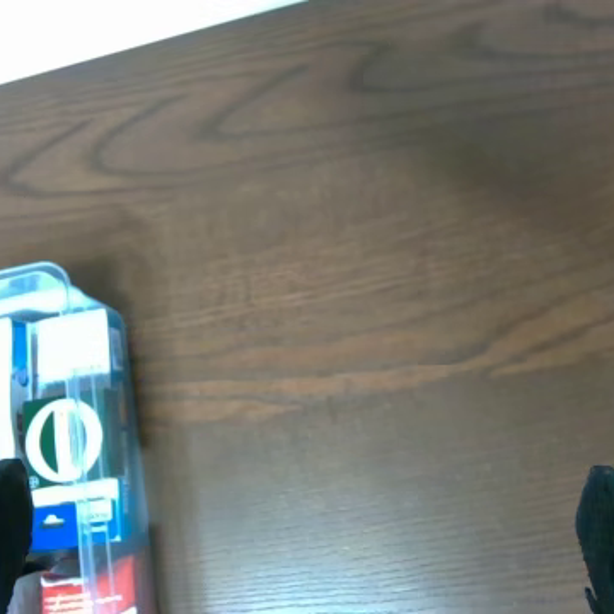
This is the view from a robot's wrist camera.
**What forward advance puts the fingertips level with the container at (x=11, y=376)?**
26.5cm

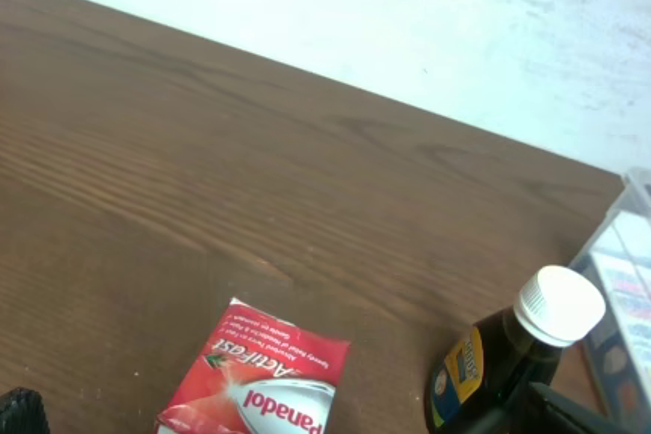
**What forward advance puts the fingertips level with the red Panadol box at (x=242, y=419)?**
8.9cm

